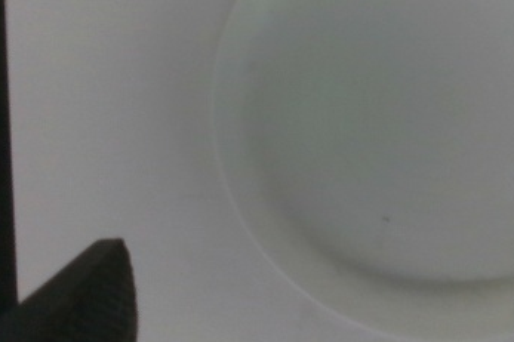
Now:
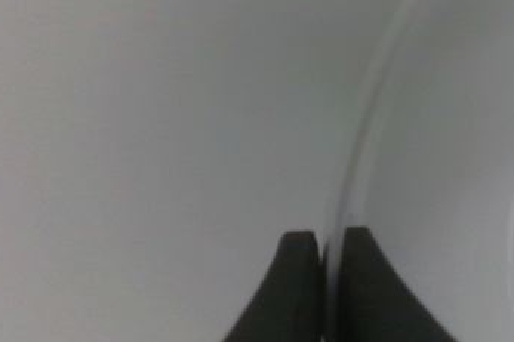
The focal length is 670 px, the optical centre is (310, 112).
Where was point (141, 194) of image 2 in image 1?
out of view
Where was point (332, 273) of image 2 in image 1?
on the gripper
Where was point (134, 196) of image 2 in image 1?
out of view
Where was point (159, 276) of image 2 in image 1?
out of view
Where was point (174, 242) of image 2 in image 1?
out of view
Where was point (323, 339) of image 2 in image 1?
on the gripper
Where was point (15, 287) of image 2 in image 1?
out of view
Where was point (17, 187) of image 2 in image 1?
out of view
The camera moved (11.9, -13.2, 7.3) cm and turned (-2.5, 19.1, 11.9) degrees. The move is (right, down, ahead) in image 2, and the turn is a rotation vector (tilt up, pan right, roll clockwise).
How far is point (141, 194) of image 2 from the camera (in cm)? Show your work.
Match in image 1: out of view, so can't triangulate
Depth by eye: about 25.1 cm
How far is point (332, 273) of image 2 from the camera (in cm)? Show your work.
Match in image 1: it moves with the camera, so can't triangulate
Depth by eye: about 11.2 cm
